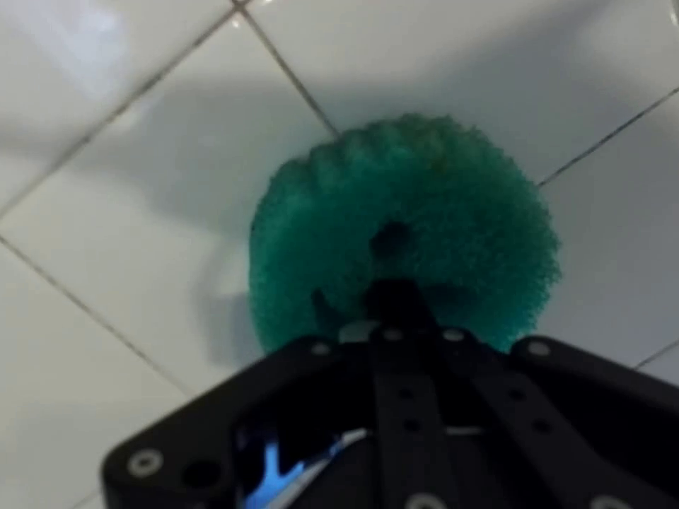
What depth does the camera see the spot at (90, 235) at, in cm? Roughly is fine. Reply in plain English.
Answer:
Around 17 cm.
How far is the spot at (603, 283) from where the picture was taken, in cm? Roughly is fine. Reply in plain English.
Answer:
Its depth is about 22 cm.
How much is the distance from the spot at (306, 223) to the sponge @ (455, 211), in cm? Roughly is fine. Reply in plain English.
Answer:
Estimated: 4 cm.
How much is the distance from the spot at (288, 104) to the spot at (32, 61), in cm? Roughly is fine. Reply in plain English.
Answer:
Roughly 8 cm.
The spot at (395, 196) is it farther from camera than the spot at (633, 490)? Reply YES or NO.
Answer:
YES
